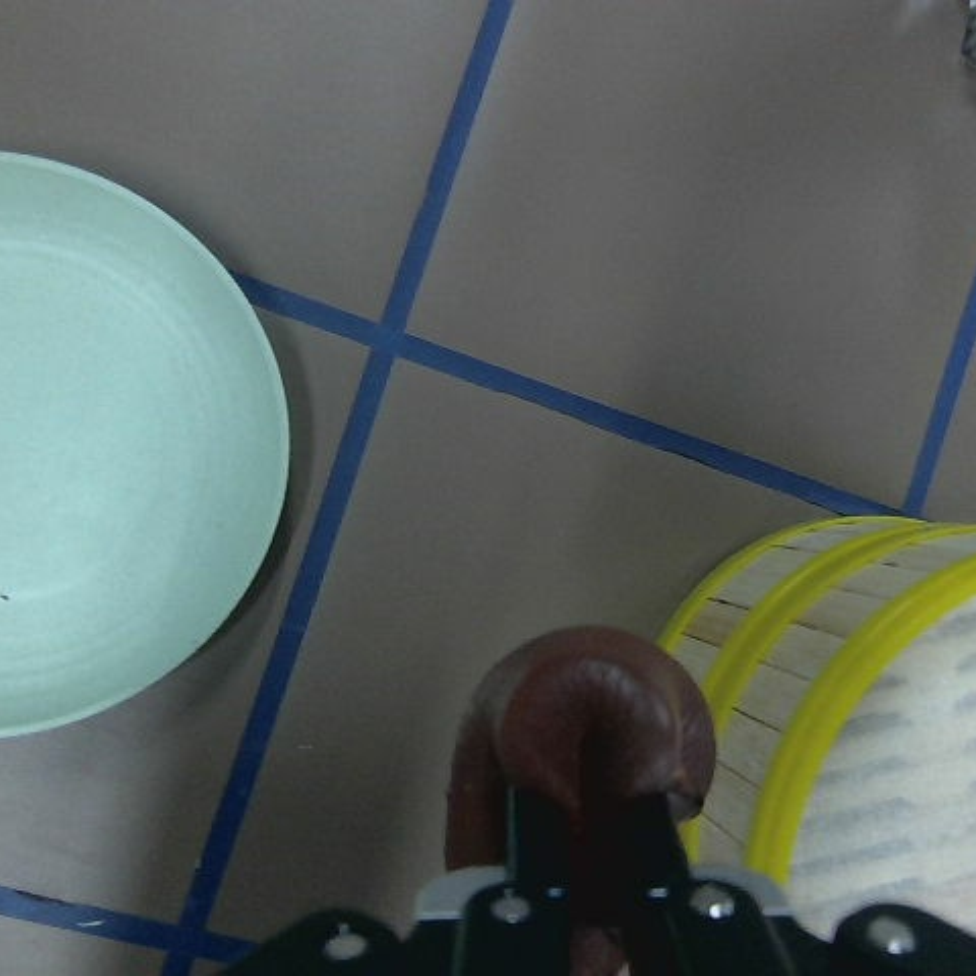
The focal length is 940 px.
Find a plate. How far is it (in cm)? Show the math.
Position in the image: (72, 405)
Edge pixels: (71, 167), (71, 720)
Apparent span = 720 − 167 = 553 px
Physical span ≈ 19.1 cm
Distance from the camera = focal length × physical span ÷ apparent span = 940 × 19.1 ÷ 553 = 32.5 cm
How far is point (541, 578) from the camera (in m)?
0.382
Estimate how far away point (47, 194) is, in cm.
32.8
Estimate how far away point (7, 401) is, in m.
0.337
